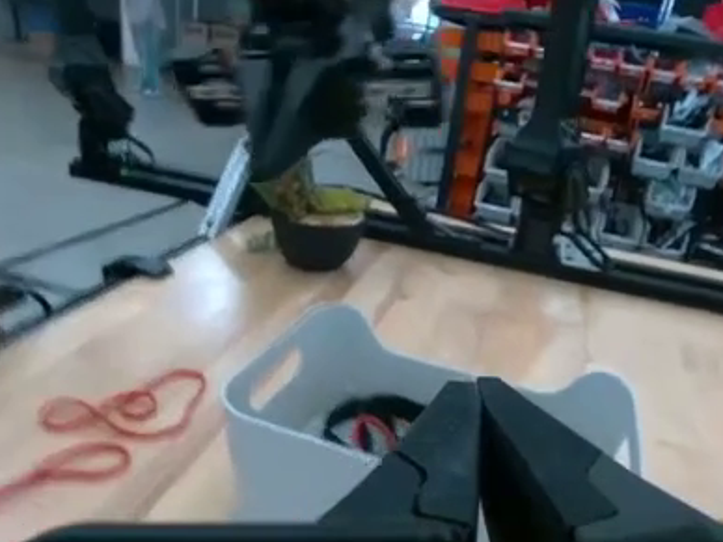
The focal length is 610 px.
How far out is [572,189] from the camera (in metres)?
0.681

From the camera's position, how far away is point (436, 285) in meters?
0.646

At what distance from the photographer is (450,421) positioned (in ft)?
0.271

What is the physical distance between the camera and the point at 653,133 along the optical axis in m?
2.055

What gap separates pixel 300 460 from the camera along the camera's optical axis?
261 mm

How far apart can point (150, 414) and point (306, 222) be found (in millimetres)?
273

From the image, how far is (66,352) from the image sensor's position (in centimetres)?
44.9

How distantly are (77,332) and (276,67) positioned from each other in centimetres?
25.6

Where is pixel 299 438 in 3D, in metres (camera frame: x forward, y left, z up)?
(0.256, 0.026, -0.071)

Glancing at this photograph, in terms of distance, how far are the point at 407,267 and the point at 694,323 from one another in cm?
32.1

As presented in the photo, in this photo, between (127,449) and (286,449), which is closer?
(286,449)

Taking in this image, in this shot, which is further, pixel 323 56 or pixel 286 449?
pixel 323 56

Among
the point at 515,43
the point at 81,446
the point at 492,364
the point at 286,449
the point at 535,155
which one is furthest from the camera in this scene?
the point at 515,43

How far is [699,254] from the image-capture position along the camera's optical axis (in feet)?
7.174

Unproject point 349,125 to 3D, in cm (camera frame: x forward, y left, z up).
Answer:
(38.7, 0.7, 9.1)

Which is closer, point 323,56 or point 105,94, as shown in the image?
point 323,56

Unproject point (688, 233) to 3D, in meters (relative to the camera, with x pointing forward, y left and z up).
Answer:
(2.122, -1.201, 0.137)

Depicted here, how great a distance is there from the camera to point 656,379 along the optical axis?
0.502m

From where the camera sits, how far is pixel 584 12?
2.060 ft

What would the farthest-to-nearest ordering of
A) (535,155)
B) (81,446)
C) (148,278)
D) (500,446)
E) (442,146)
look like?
(442,146) → (535,155) → (148,278) → (81,446) → (500,446)

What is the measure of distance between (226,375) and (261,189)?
246mm

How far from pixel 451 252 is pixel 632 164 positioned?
165.3 centimetres

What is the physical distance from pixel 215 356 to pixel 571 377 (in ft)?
0.943
